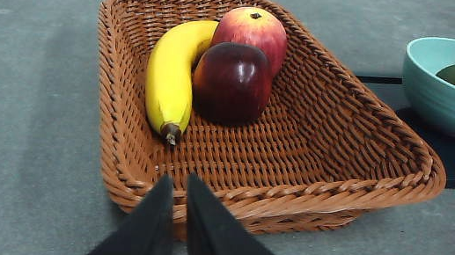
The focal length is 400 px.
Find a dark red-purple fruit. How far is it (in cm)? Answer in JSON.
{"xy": [231, 81], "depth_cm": 30.3}
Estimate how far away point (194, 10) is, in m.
0.43
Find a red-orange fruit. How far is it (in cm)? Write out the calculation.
Location: (252, 33)
Edges: (221, 18), (285, 54)
Apparent size = sqrt((285 - 221)**2 + (54 - 18)**2) = 73 px
Actual size ~ 6.6 cm
Distance = focal length * actual size / apparent size = 400 * 6.6 / 73 = 36.2 cm
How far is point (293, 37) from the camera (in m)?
0.38
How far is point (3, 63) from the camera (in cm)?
39.9
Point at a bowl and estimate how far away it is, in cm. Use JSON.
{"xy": [429, 83], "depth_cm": 33.3}
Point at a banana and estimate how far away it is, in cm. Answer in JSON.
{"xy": [175, 74], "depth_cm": 31.8}
